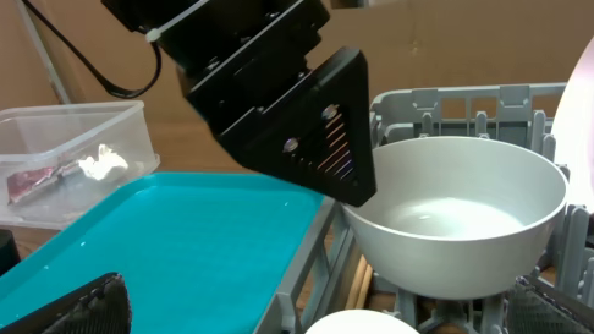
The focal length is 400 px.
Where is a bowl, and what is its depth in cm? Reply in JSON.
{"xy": [457, 220], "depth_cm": 26.2}
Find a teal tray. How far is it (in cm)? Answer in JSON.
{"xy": [196, 233], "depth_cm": 44.6}
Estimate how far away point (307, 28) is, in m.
0.155
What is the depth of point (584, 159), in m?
0.338
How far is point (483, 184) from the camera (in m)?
0.267
